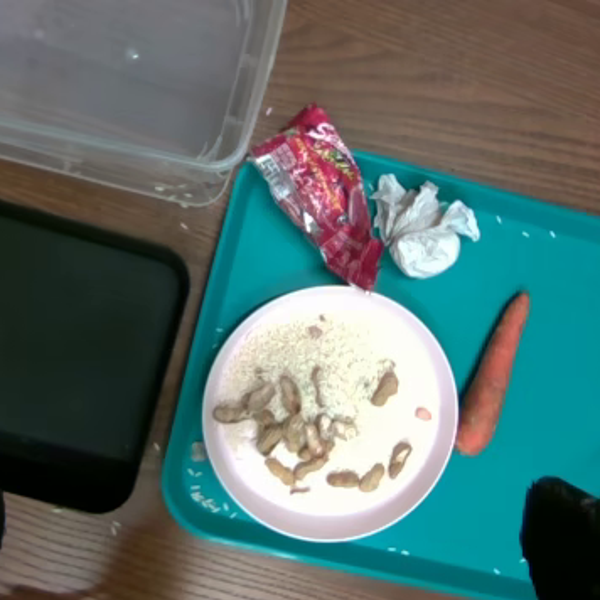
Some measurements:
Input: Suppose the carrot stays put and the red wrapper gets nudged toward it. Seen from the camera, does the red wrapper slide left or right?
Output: right
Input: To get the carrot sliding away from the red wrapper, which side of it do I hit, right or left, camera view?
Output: left
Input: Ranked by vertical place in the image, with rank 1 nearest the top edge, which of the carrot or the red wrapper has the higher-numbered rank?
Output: the carrot
